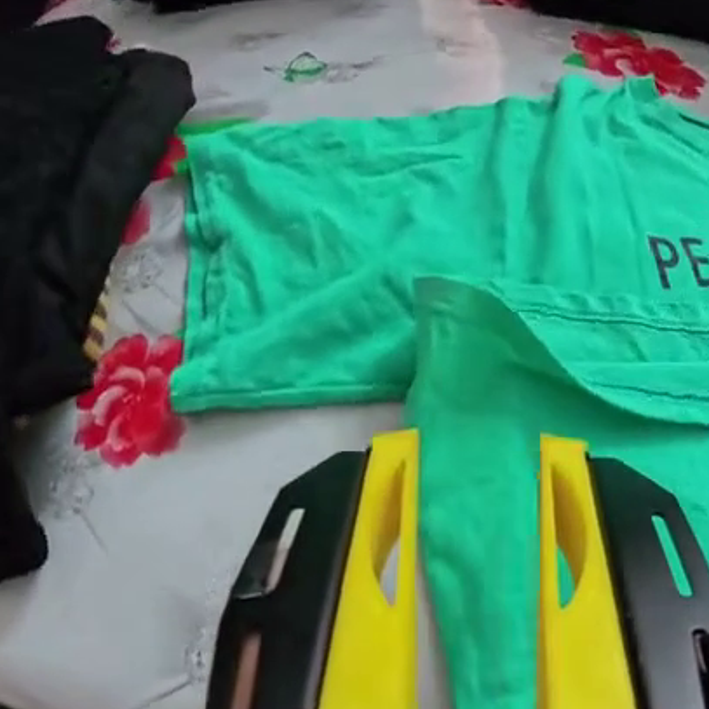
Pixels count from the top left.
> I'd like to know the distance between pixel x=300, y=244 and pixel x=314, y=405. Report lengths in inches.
5.0 inches
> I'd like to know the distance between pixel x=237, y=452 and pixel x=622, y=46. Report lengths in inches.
26.4 inches
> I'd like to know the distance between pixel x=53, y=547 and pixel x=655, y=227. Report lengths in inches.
19.8 inches
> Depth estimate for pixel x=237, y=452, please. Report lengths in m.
0.298 meters
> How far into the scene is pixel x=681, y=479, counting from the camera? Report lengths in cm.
24.0 centimeters
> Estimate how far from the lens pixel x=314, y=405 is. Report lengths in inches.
12.1 inches
